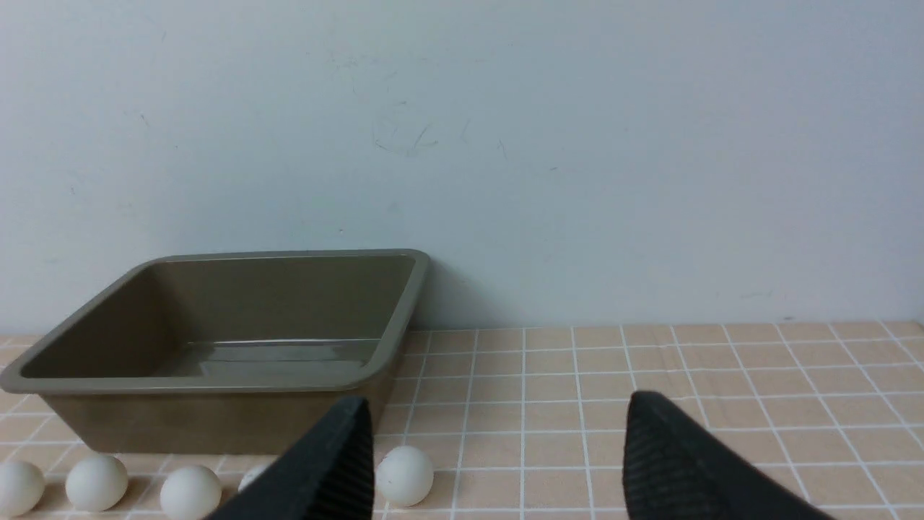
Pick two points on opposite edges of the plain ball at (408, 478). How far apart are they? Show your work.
True span ≈ 3.9 cm
Endpoints: (383, 459), (428, 493)
Span in pixels = √((428 − 383)² + (493 − 459)²) = 56 px
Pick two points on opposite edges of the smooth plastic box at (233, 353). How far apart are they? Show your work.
True span ≈ 30.9 cm
Endpoints: (19, 358), (399, 350)
Span in pixels = √((399 − 19)² + (358 − 350)²) = 380 px
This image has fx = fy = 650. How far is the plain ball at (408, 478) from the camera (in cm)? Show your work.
Distance from the camera = focal length × true span / span in pixels = 650 × 3.9 / 56 = 45.3 cm
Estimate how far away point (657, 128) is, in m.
0.569
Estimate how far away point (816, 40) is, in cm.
52.3
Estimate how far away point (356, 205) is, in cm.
63.7
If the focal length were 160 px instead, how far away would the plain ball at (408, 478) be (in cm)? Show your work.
Distance from the camera = focal length × true span / span in pixels = 160 × 3.9 / 56 = 11.1 cm
